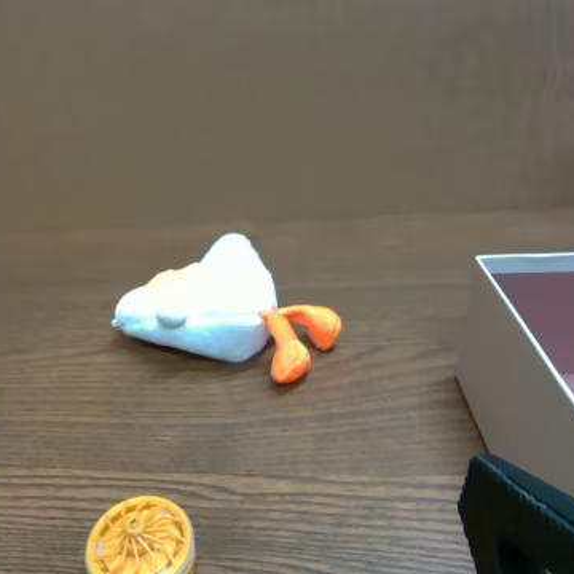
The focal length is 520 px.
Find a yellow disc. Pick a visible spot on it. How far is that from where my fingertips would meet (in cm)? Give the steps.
Where the fingertips would meet: at (209, 472), depth ≈ 9.5 cm
Yellow disc: at (142, 533), depth ≈ 24.6 cm
Ahead = object depth - fingertip depth = 24.6 - 9.5 = 15.1 cm
Right of the fingertips ≈ -3.3 cm
Down from the fingertips ≈ 8.3 cm
Distance = √(ahead² + right² + down²) = √(15.1² + (-3.3)² + 8.3²) = 17.5 cm
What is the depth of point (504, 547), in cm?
8.3
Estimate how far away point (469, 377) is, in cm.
32.6
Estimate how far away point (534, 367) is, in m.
0.232
